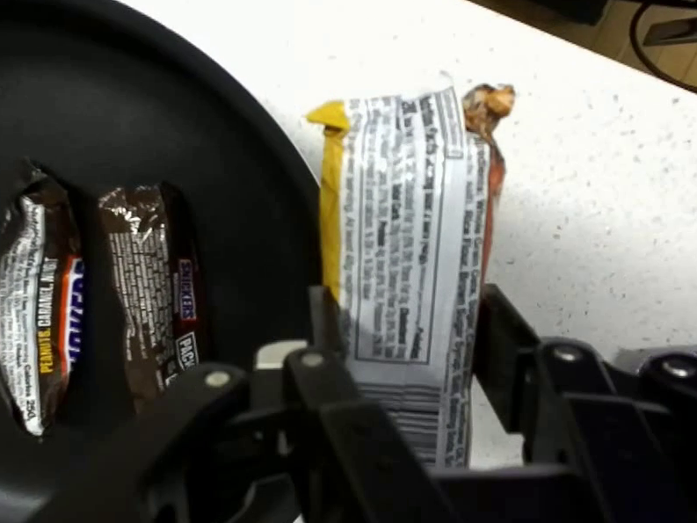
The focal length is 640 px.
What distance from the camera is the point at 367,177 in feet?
0.48

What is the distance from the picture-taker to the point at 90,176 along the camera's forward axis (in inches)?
10.84

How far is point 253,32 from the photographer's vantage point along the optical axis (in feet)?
0.88

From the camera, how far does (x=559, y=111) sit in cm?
29.2

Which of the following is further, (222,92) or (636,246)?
(636,246)

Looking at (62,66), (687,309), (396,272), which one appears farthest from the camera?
(687,309)

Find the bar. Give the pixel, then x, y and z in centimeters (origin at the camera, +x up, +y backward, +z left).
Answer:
(404, 230), at (0.7, -15.0, -1.3)

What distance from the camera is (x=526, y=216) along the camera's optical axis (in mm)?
307

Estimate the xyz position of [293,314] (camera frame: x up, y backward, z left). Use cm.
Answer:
(-2.5, -30.3, 2.7)

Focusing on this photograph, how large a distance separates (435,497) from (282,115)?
0.22m

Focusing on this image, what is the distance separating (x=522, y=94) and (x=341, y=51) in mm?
81

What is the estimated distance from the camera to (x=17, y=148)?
0.27m

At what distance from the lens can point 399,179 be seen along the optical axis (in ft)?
0.48

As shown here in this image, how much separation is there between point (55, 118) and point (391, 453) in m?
0.24

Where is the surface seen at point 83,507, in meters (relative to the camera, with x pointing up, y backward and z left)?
(-0.034, -0.085, 0.036)

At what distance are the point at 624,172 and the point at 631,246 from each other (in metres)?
0.04

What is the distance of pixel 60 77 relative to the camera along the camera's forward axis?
0.26m

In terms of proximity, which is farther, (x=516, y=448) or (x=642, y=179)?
(x=516, y=448)
